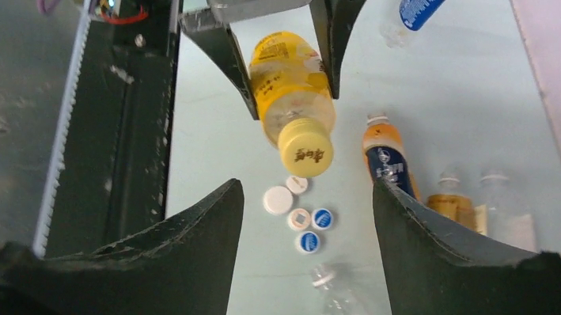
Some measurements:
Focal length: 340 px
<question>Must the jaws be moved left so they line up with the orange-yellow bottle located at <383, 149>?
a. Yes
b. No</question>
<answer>b</answer>
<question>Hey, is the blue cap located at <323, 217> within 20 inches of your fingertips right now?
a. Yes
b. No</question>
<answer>a</answer>
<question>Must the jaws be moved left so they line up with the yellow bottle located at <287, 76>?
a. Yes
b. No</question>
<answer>a</answer>
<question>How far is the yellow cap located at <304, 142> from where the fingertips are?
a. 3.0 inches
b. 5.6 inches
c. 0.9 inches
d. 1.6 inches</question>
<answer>d</answer>
